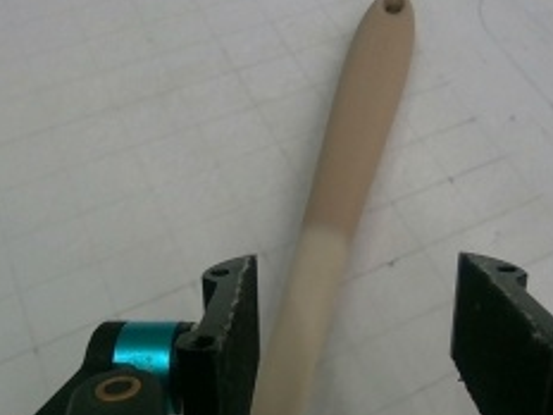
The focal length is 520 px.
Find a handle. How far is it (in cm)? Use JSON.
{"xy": [342, 172], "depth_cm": 16.9}
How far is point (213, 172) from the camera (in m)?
0.176
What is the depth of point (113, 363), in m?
0.075
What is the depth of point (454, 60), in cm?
20.3
